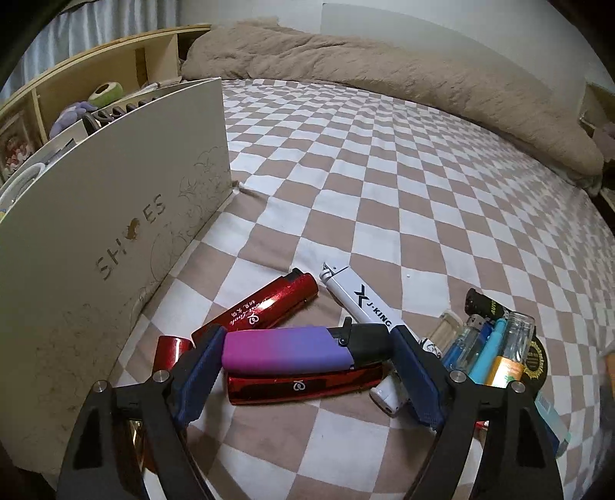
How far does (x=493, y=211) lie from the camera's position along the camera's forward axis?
237 mm

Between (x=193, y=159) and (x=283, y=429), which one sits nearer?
(x=283, y=429)

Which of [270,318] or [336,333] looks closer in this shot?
[336,333]

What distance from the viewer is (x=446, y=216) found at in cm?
21.8

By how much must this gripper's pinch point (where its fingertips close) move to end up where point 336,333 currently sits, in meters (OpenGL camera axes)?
(0.012, 0.004, 0.020)

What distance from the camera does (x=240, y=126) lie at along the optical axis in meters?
0.343

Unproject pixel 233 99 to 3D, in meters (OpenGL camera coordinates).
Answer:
(-0.190, 0.410, -0.464)

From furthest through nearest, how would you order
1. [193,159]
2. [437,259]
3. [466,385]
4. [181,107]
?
[437,259] → [193,159] → [181,107] → [466,385]

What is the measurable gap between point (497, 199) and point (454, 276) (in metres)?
0.214

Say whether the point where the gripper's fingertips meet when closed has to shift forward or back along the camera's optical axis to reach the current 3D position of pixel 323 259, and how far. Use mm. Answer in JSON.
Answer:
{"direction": "forward", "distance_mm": 37}

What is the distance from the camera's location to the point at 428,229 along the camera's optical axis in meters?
0.201

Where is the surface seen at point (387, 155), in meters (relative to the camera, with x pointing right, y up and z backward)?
(0.109, 0.154, -0.297)

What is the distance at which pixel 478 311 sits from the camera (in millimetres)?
139

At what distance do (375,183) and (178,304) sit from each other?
8.80 inches

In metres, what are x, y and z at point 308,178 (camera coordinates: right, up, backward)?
(-0.001, 0.090, -0.238)

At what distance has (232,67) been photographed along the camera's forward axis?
652 millimetres

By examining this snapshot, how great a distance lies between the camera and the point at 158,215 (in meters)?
0.131

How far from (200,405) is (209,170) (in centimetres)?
17.0

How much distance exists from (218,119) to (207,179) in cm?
5.2

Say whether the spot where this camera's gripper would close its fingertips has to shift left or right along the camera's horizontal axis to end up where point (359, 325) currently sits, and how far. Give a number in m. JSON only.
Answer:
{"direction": "right", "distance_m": 0.024}

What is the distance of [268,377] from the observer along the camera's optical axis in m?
0.105

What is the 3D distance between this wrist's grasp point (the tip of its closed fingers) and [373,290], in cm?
5.3

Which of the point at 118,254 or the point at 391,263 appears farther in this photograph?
the point at 391,263

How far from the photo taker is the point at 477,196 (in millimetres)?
256

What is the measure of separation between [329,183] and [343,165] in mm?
49

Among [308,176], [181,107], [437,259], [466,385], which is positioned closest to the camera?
[466,385]

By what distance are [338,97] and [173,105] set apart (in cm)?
54.1
